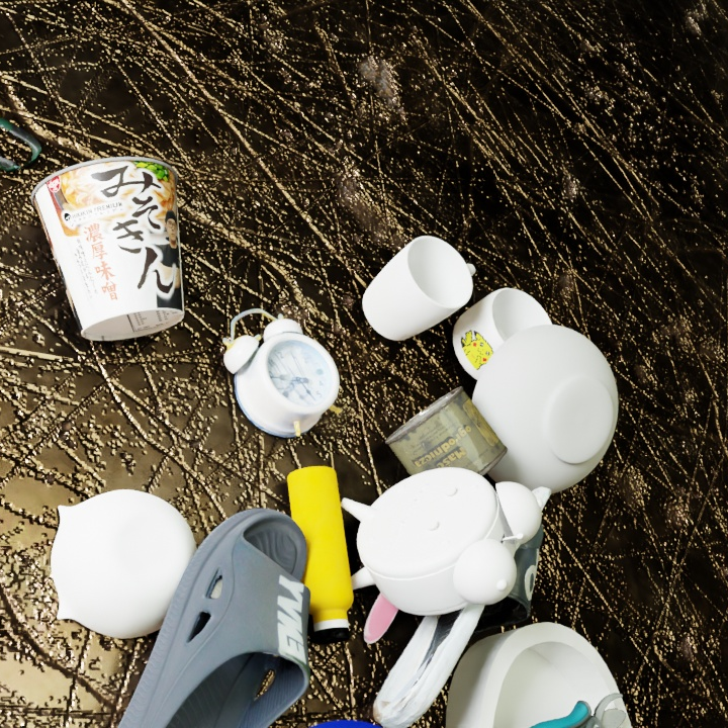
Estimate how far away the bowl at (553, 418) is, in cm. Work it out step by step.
Opposite edges: (553, 324), (553, 493)
Physical size ≈ 16.9 cm
Size in pixels = 493 - 324 = 169 px
Focal length ≈ 930 px
Distance = focal length × physical size / size in pixels = 930 × 16.9 / 169 = 93.0 cm
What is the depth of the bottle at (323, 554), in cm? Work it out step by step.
Opposite edges: (311, 465), (334, 641)
Physical size ≈ 15.0 cm
Size in pixels = √((334 - 311)² + (641 - 465)²) = 177 px
Distance = focal length × physical size / size in pixels = 930 × 15.0 / 177 = 78.8 cm
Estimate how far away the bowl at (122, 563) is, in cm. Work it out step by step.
Opposite edges: (122, 489), (122, 638)
Physical size ≈ 11.3 cm
Size in pixels = 638 - 489 = 149 px
Distance = focal length × physical size / size in pixels = 930 × 11.3 / 149 = 70.5 cm
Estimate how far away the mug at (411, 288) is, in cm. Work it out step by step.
Opposite edges: (377, 333), (458, 252)
Physical size ≈ 11.7 cm
Size in pixels = √((458 - 377)² + (333 - 252)²) = 115 px
Distance = focal length × physical size / size in pixels = 930 × 11.7 / 115 = 94.6 cm
